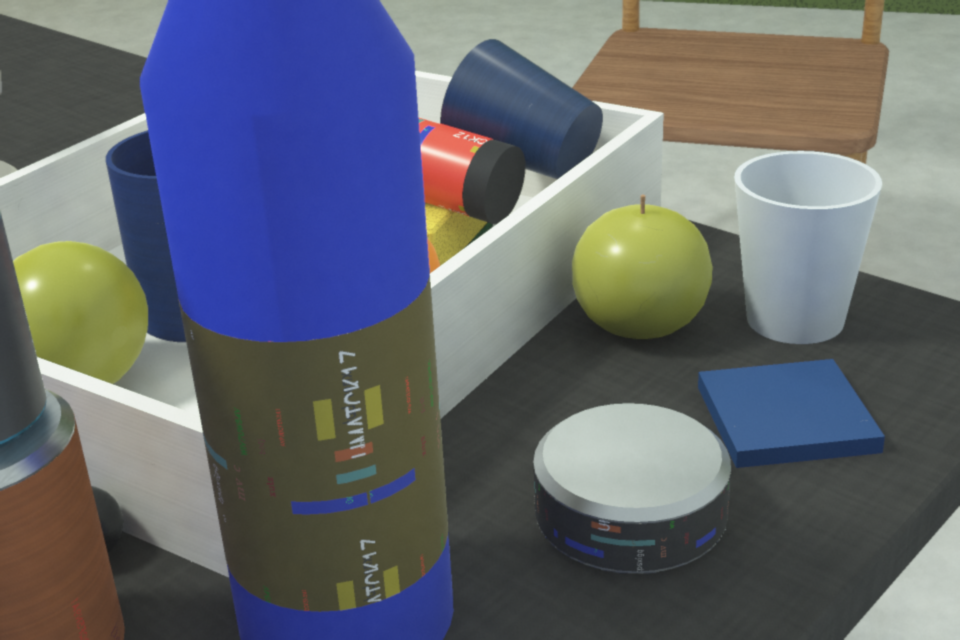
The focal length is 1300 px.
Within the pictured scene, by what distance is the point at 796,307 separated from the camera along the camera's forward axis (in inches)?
27.06

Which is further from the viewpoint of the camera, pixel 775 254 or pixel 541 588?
pixel 775 254

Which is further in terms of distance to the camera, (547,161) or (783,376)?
(547,161)

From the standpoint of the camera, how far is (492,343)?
2.238 feet

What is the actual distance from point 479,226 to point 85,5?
3.637 m

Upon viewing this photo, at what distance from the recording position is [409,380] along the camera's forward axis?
0.449 m

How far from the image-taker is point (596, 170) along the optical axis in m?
0.740

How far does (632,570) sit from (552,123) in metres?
0.307

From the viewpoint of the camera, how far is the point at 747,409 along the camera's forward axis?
0.632m

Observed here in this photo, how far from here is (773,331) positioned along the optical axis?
2.306 ft

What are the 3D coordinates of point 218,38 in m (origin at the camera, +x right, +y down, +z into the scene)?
(-0.077, -0.083, 0.382)

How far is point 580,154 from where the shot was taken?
0.783 metres

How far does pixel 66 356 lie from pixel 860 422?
0.386 meters

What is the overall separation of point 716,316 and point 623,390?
94 millimetres

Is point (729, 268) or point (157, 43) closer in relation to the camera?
point (157, 43)

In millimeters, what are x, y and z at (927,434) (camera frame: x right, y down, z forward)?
(215, 55, 624)

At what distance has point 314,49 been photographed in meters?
0.384
